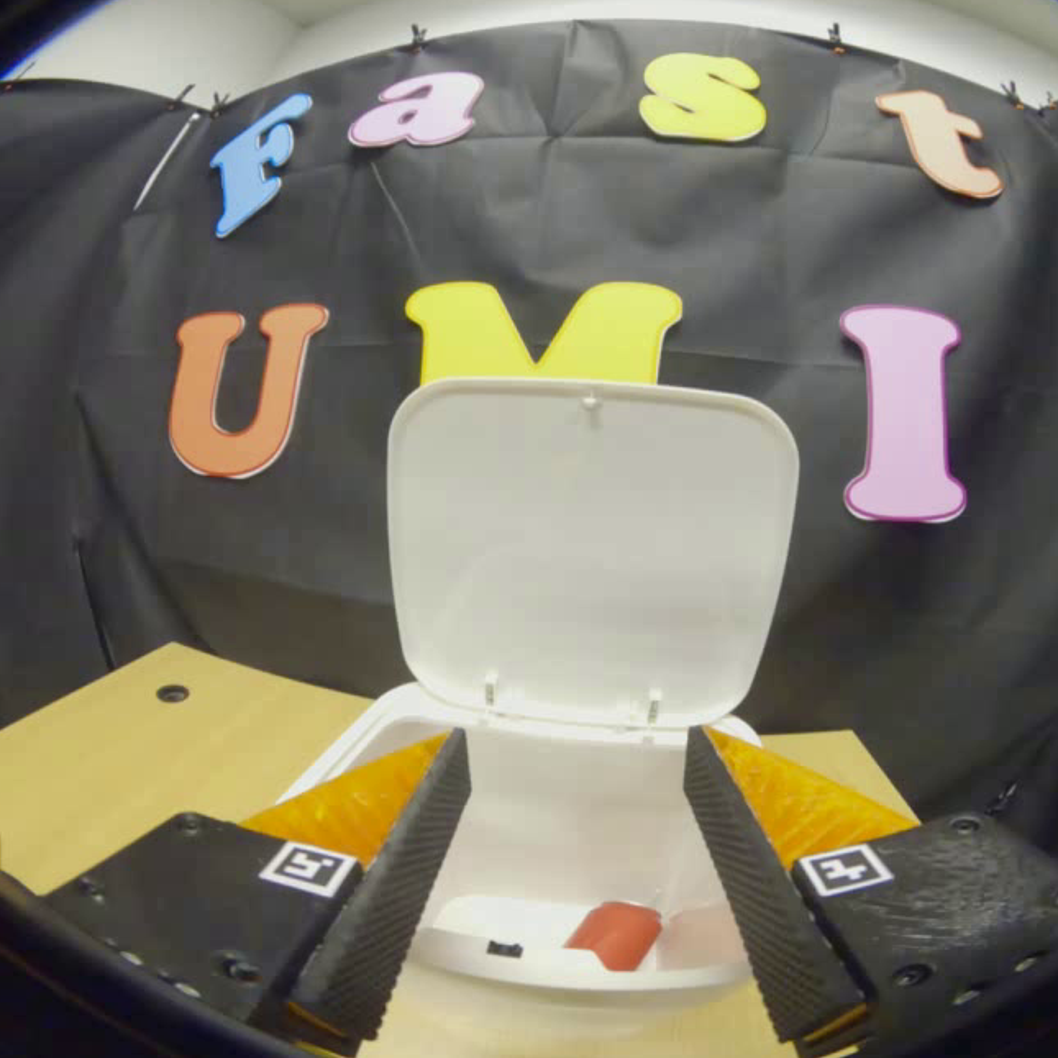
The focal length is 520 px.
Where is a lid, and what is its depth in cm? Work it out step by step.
Location: (588, 496)
Endpoints: (391, 540), (782, 564)
Span in the image = √((782 - 391)² + (564 - 540)²) = 392 px
Actual span ≈ 19.0 cm
Distance = focal length × actual span / span in the image = 520 × 19.0 / 392 = 25.2 cm
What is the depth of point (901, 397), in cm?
54.3
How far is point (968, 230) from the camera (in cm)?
48.7
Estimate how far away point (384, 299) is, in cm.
63.4
